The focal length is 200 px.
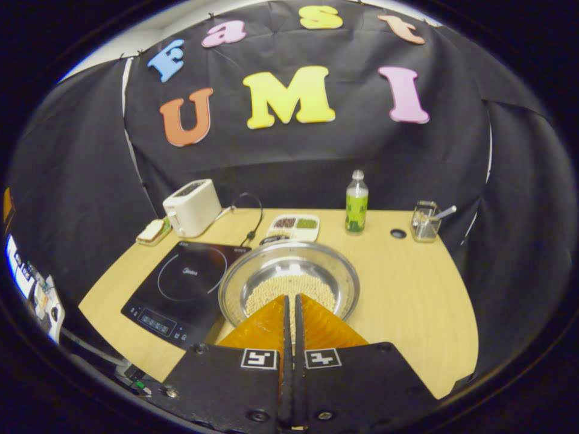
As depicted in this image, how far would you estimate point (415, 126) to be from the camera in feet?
1.803

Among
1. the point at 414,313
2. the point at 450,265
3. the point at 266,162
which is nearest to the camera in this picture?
the point at 414,313

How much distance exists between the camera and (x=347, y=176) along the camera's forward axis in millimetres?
752

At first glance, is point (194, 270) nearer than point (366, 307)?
No

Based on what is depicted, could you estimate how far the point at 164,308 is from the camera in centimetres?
30.7

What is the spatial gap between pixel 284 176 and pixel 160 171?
65.9 cm

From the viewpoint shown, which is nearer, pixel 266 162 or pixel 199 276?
pixel 199 276

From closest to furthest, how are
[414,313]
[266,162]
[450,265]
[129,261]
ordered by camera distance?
[414,313] → [450,265] → [129,261] → [266,162]

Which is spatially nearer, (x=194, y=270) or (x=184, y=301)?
(x=184, y=301)

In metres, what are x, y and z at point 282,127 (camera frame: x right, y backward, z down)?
(-0.027, -0.699, -0.405)

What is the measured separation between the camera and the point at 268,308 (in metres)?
0.120

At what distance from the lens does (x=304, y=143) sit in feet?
2.362

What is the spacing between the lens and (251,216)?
735 mm

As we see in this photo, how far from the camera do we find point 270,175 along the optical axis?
0.814m

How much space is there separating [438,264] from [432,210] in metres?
0.185

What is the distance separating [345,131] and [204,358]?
0.787 meters

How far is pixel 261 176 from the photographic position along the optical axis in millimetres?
823

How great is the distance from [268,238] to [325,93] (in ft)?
2.102

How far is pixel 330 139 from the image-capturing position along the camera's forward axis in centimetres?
68.9

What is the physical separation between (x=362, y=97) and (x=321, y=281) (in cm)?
72.1

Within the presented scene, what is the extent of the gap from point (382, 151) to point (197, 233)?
77.5 cm

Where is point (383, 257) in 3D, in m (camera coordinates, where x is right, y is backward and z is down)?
(0.250, -0.461, 0.121)

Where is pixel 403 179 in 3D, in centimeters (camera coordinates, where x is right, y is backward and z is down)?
(46.7, -68.8, -17.6)
